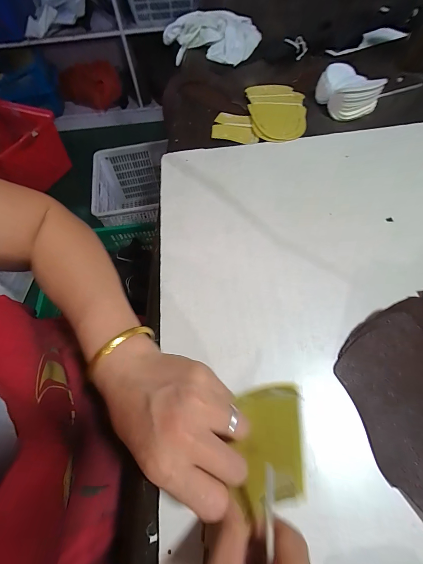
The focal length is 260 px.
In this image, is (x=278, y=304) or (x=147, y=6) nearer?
(x=278, y=304)

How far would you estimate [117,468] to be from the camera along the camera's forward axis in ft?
0.924

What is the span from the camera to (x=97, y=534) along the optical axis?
0.863 ft

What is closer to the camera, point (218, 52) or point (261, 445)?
point (261, 445)

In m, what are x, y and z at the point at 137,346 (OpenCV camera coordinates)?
(-0.063, 0.055, 0.218)

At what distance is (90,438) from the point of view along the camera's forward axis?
279 mm

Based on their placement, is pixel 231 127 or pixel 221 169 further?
pixel 231 127

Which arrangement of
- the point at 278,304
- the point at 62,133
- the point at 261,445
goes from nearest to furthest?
the point at 261,445 < the point at 278,304 < the point at 62,133

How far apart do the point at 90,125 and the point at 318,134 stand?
2007mm

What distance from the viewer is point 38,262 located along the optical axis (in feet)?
0.813

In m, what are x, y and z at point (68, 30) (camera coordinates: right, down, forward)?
(-0.850, -1.497, 1.526)

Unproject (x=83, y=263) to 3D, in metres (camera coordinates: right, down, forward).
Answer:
(-0.128, -0.019, 0.257)

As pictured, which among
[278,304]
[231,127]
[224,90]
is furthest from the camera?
[224,90]

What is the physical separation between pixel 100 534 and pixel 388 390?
321mm

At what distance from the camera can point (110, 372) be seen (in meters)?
0.202

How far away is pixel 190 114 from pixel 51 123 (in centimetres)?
143.3

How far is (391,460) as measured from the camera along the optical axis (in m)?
0.214

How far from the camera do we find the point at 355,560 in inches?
7.44

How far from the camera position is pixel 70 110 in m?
1.875

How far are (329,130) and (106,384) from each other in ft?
1.684

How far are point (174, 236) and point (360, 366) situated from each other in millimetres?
264

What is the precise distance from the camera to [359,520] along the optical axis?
0.656 ft

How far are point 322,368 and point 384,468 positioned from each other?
0.286 ft
